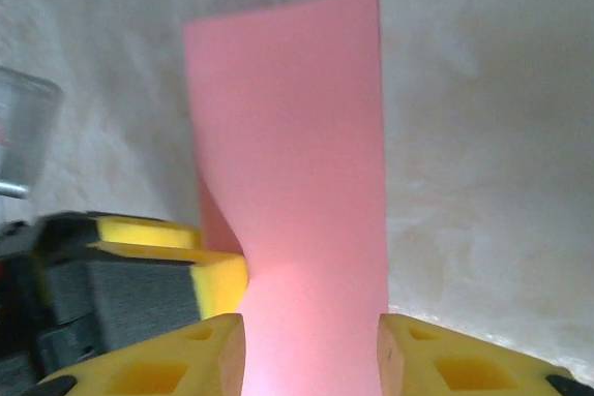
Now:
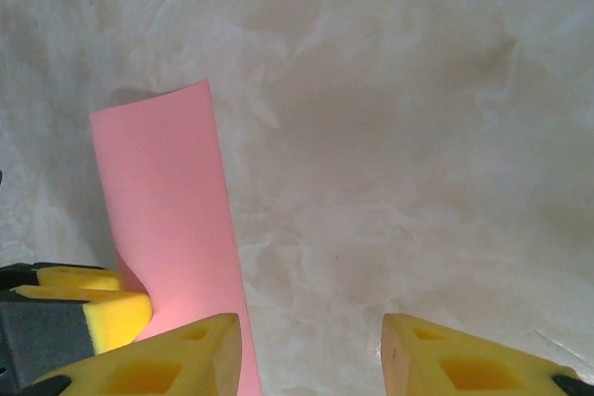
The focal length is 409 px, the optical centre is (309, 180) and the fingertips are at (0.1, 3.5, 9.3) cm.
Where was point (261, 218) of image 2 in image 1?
[415, 189]
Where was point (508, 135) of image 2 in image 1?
out of view
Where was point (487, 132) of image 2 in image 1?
out of view
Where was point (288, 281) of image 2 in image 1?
[440, 271]
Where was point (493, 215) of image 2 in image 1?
out of view
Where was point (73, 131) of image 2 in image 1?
[147, 50]
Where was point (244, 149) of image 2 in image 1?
[409, 99]
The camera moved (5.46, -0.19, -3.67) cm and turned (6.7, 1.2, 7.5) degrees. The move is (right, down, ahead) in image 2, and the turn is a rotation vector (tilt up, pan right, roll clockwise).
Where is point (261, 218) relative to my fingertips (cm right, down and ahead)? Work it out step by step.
In image 1: (415, 189)
Lens distortion: small
With the camera's turn undone = (415, 189) rotated by (-6.7, -1.2, -7.5) degrees = (410, 223)
Parallax in x = 410 - 261 = 149 px
Pixels from centre = 410 - 309 = 101 px
Depth = (focal length * move right - pixels from centre * move ahead) / parallax = (409 * 5.46 - 101 * (-3.67)) / 149 = (2233.14 - (-370.67)) / 149 = 2603.81 / 149 = 17.5 cm
Right of the camera = (x - centre x) * depth / focal length = (261 - 309) * 17.5 / 409 = -2.1 cm
Down from the camera = (y - centre y) * depth / focal length = (218 - 180) * 17.5 / 409 = 1.6 cm
Offset = (right, down, depth) - fingertips = (-2.1, 1.6, 17.5) - (0.1, 3.5, 9.3) = (-2.2, -1.9, 8.2) cm
Between the fingers? no
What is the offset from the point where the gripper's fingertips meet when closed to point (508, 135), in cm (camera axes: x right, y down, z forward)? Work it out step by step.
In image 1: out of view, so can't triangulate
Depth ≈ 10.8 cm
Right of the camera = (x - centre x) * depth / focal length = (508 - 309) * 10.8 / 409 = 5.3 cm
Down from the camera = (y - centre y) * depth / focal length = (135 - 180) * 10.8 / 409 = -1.2 cm
Offset = (right, down, depth) - fingertips = (5.3, -1.2, 10.8) - (0.1, 3.5, 9.3) = (5.2, -4.7, 1.5) cm
Between the fingers? no
